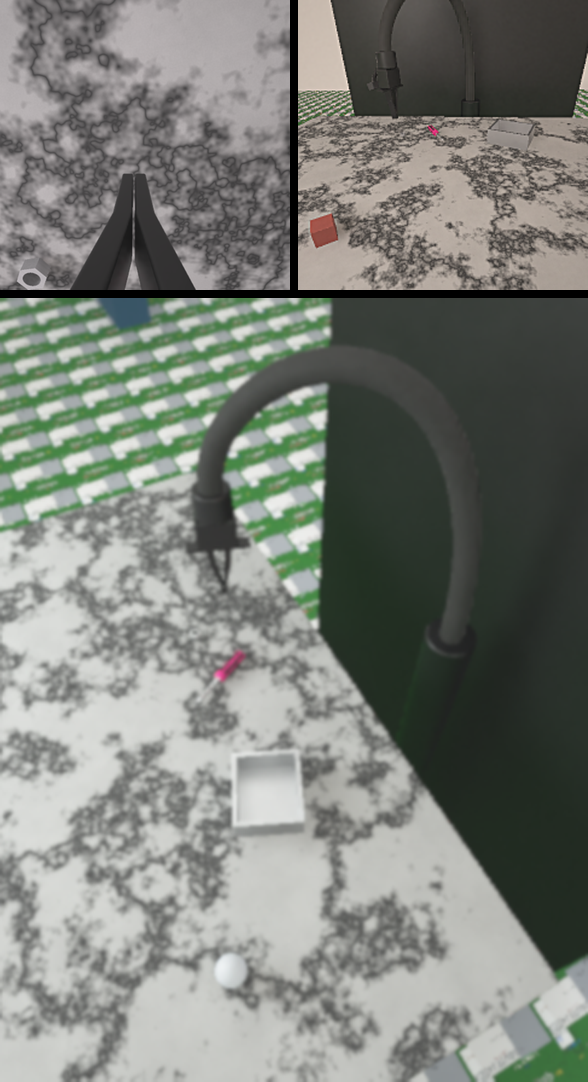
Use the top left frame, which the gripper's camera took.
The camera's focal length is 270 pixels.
The nut is at a depth of 0.170 m.
The left-right offset of the nut with respect to the end effector is 0.063 m left.
